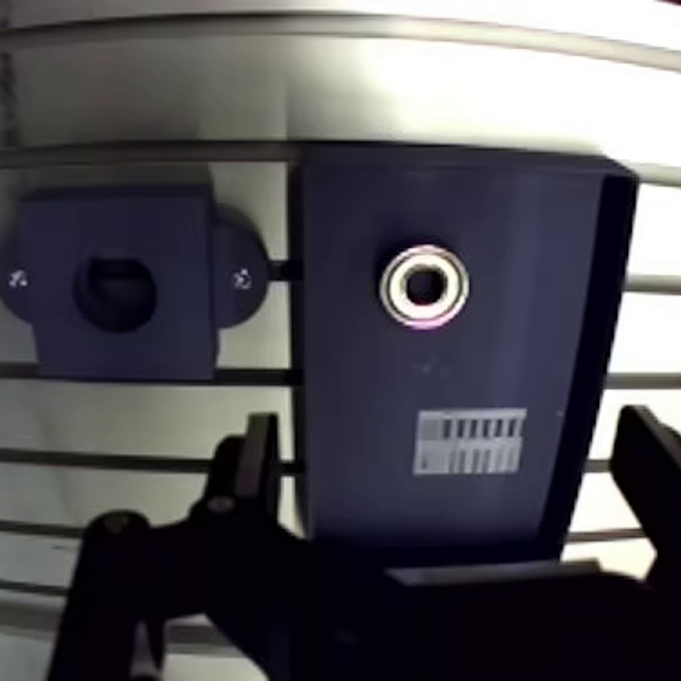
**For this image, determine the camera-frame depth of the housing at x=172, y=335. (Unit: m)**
0.268 meters

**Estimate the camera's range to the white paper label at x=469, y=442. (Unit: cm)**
31.5 centimeters

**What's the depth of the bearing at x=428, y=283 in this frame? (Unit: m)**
0.277 meters

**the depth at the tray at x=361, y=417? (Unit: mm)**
308 millimeters

